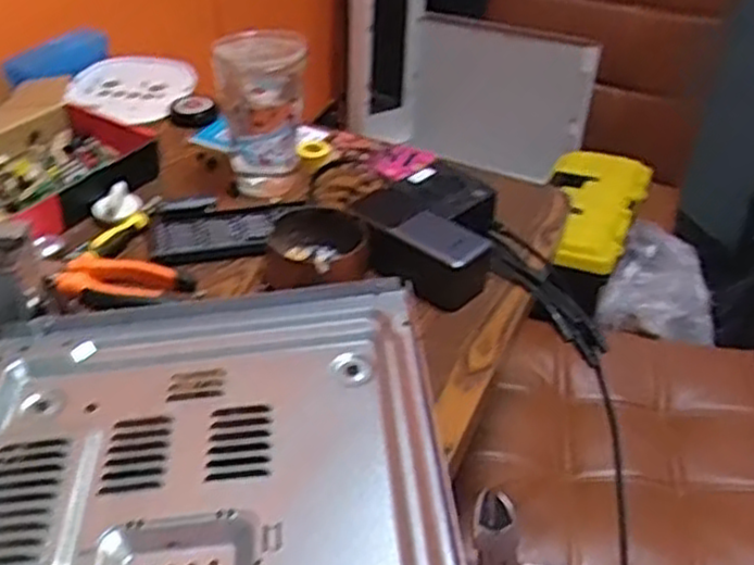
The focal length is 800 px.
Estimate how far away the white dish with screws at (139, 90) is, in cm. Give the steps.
Opposite edges: (65, 90), (194, 90)
Actual size ≈ 16.4 cm
Size in the image = 194 − 65 = 129 px
Depth = focal length × actual size ÷ size in the image = 800 × 16.4 ÷ 129 = 101.7 cm
